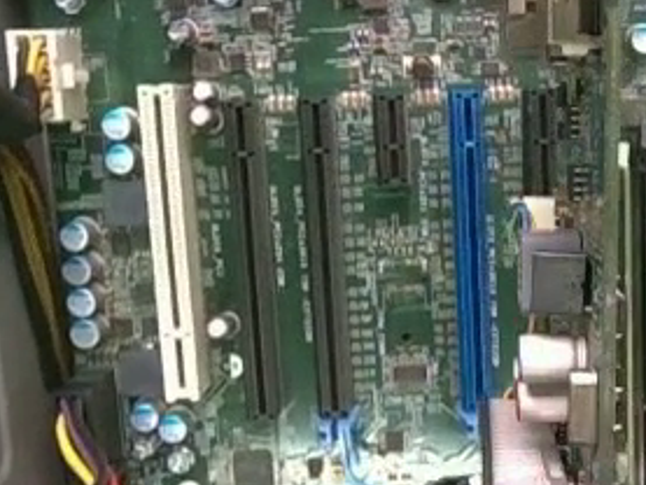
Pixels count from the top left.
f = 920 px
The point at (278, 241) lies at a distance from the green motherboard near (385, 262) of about 31 mm.
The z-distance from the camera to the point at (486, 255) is 256 mm.
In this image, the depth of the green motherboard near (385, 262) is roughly 262 mm.
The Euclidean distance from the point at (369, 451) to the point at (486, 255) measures 67 mm.
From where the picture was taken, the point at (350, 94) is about 257 mm away.
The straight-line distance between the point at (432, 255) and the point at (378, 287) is 18 mm.
